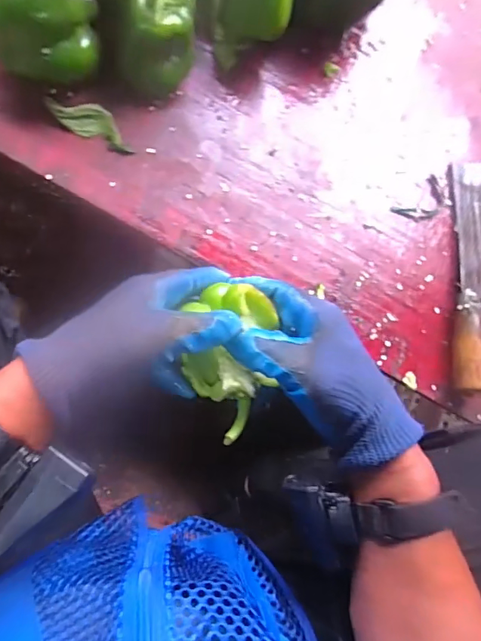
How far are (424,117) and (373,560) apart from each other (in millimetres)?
451

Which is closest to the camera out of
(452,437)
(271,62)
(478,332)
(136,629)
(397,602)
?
(136,629)

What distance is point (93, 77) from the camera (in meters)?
0.475

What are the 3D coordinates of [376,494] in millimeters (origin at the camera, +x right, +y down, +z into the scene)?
(93, 122, 316)

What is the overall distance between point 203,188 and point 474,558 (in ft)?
1.315

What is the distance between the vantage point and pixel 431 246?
51.2 centimetres

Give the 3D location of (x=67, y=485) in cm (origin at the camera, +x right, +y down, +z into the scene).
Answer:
(-10.2, 9.8, 25.4)

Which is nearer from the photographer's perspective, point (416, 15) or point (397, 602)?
point (397, 602)

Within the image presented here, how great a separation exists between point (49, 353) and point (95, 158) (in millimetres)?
262

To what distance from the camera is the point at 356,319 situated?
484mm

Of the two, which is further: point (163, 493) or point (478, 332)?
point (163, 493)

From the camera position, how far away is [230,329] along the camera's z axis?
1.030ft

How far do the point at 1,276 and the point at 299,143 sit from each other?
1.739ft

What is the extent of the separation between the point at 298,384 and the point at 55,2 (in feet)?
1.206

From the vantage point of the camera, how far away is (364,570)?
31.6 cm

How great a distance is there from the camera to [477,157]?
0.540 metres

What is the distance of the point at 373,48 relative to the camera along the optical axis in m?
0.551

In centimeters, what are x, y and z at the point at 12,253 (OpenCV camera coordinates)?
(-39.3, -11.0, 77.9)

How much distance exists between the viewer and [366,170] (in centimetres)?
52.0

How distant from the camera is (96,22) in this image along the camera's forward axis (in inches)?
18.20

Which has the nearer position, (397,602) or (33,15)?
(397,602)

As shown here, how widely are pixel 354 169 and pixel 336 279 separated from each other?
0.118 m

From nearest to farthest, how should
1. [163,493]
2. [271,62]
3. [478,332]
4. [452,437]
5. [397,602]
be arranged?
[397,602], [452,437], [478,332], [271,62], [163,493]
